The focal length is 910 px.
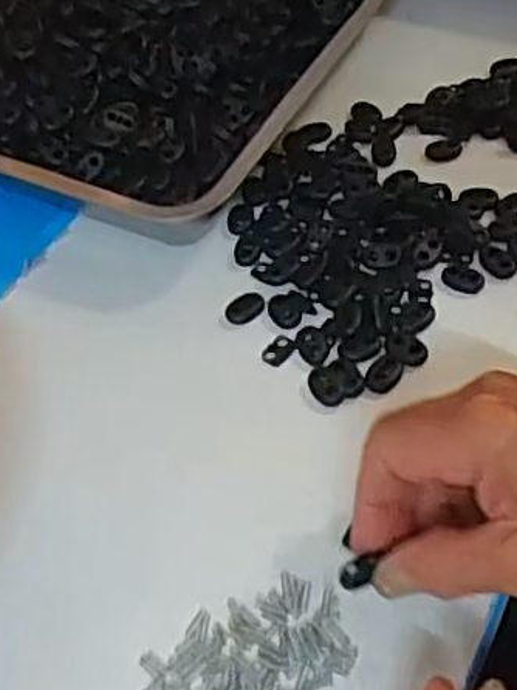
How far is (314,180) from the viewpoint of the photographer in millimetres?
519

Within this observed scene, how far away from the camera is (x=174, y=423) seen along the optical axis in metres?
0.44

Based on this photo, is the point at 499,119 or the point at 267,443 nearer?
the point at 267,443

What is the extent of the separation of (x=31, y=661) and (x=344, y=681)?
0.13 meters

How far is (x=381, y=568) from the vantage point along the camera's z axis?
13.28 inches

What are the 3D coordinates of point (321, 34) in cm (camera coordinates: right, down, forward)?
(3.9, -19.1, 54.4)

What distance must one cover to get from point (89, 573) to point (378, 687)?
138mm

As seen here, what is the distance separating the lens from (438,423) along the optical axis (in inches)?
12.04

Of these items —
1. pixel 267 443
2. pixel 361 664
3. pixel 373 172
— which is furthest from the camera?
pixel 373 172

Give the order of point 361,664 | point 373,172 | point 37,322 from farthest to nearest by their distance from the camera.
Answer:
point 373,172 → point 37,322 → point 361,664

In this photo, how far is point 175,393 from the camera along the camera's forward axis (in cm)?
44.6

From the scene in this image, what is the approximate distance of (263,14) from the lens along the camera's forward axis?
1.854 ft

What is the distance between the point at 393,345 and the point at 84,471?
16.0 centimetres

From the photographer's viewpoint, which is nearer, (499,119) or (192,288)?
(192,288)

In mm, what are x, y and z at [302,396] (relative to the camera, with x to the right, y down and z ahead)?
(21, 24, 432)

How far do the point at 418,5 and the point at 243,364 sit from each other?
13.56 inches

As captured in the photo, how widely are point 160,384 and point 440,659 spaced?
18.1 centimetres

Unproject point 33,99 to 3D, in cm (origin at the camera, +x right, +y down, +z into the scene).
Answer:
(-12.7, -13.9, 50.1)

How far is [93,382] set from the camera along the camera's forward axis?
450 mm

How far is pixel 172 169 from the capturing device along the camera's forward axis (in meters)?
0.49

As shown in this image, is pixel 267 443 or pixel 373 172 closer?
pixel 267 443

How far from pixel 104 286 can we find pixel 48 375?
6.2 cm

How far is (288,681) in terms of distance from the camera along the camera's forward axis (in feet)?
1.15
